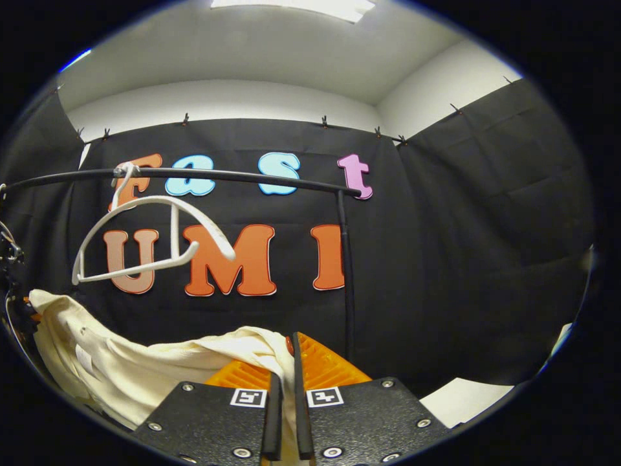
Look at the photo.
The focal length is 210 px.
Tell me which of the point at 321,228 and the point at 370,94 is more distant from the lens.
the point at 370,94
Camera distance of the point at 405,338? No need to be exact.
92 cm
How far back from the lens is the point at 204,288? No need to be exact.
75 cm
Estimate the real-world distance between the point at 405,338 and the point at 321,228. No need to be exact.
83 cm
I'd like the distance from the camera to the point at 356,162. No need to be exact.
113 cm
